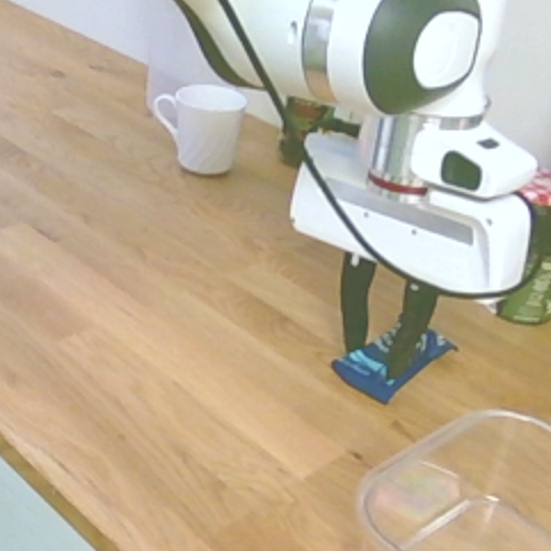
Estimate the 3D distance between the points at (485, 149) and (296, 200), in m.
0.172
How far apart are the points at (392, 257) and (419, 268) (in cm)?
2.6
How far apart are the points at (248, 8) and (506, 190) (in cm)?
21.2
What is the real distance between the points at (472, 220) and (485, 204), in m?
0.020
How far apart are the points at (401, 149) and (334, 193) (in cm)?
9.4
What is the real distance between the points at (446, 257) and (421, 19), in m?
0.188
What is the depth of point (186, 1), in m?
0.565
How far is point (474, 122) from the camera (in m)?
0.628
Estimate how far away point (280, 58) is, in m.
0.568
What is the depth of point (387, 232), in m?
0.687
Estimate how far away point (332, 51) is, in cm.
53.6
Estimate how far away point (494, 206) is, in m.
0.613
